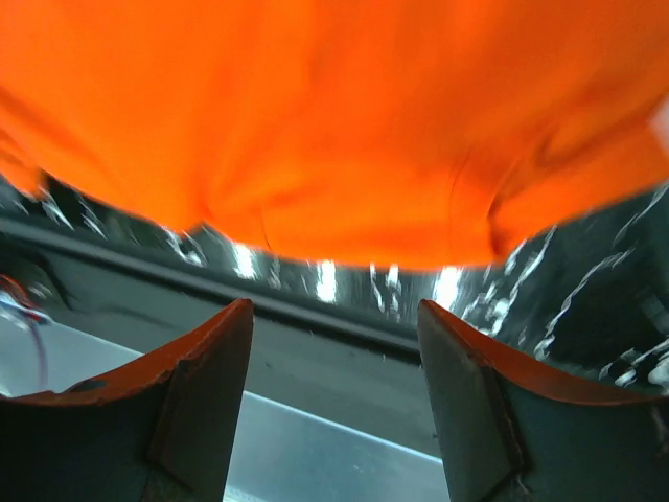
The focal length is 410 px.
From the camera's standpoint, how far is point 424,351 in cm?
13.9

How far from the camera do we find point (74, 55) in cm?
20.9

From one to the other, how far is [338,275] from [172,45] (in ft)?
0.506

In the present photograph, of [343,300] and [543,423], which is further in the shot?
[343,300]

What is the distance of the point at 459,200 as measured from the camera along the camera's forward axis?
19.5 centimetres

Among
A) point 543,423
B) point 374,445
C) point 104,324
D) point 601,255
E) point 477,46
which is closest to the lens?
point 543,423

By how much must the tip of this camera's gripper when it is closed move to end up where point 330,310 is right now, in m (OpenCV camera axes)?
(-0.004, 0.019, 0.140)

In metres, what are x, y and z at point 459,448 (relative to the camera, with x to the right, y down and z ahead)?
(0.030, 0.048, 0.100)

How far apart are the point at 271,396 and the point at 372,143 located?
29.2 centimetres

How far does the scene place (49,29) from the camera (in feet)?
0.670

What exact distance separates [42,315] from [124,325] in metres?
0.135

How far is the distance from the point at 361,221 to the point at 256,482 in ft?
1.680

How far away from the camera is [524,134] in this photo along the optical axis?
0.168 metres

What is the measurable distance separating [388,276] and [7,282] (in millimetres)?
426

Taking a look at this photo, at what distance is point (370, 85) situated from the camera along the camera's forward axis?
0.549 ft

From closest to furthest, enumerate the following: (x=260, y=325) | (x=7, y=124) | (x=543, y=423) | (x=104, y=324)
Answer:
(x=543, y=423), (x=7, y=124), (x=260, y=325), (x=104, y=324)

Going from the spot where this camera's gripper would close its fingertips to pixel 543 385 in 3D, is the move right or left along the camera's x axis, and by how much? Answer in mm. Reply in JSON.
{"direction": "right", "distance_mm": 38}

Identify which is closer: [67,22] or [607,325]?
[67,22]

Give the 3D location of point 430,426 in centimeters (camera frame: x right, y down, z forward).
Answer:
(7.5, 14.0, 33.5)

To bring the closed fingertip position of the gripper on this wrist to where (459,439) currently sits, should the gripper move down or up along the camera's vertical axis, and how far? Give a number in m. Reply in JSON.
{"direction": "down", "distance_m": 0.026}

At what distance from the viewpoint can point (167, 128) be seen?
0.676 ft

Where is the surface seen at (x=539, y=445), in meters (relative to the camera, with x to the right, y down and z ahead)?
(0.030, 0.028, 0.060)

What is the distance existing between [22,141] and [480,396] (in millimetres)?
306

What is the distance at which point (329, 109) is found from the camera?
18.1 cm

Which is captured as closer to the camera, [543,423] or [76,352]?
[543,423]

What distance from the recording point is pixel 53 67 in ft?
0.720

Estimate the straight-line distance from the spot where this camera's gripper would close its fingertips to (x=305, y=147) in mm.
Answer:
85
